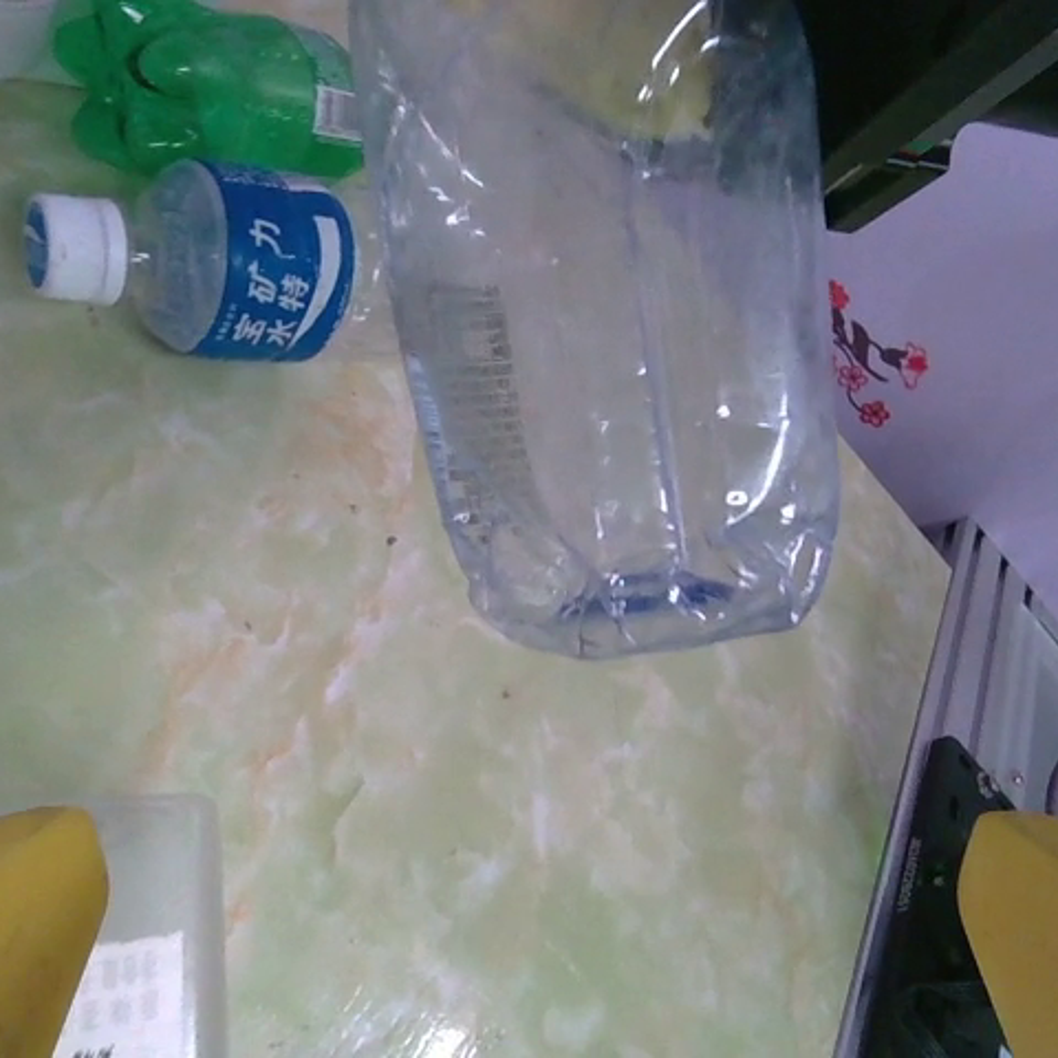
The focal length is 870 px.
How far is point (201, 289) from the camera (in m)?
0.27
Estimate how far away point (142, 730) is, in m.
0.24
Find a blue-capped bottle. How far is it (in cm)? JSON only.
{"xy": [234, 258], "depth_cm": 26.2}
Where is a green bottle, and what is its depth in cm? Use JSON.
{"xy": [184, 78], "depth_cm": 27.5}
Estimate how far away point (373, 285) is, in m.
0.31
